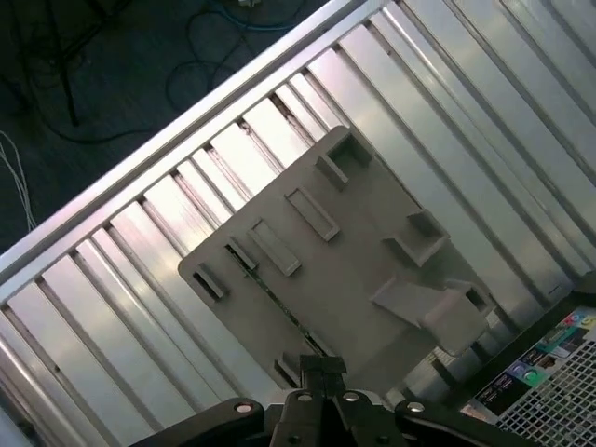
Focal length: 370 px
From where the picture was taken, the spot at pixel x=581, y=94 is about 14.2 in away.
From where the picture was taken, the spot at pixel x=524, y=195 is about 14.0 in away.
From where the picture was taken, the spot at pixel x=205, y=65 is about 46.4 in away.
From where the picture was taken, the spot at pixel x=462, y=397 is about 13.0 in away.
From where the picture was taken, the spot at pixel x=27, y=312 is about 13.3 in away.
From where the picture was taken, the spot at pixel x=379, y=132 is about 14.0 in away.
